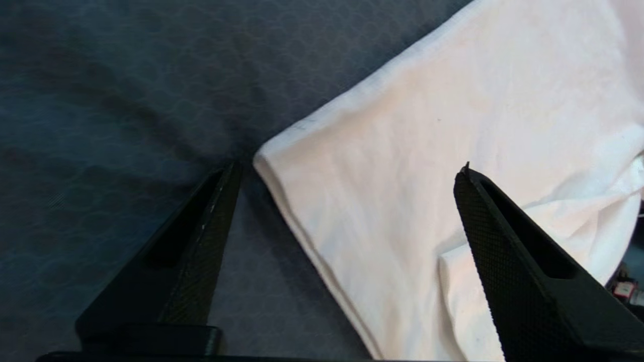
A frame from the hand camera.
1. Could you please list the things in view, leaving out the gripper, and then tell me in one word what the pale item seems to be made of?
Fabric
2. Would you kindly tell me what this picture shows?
Two black gripper fingers are held over a white or cream piece of fabric with a hemmed corner, lying on a dark surface with a honeycomb-like pattern.
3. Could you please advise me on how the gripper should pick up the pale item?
Pinch its corner gently
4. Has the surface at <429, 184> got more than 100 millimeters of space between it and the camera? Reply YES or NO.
YES
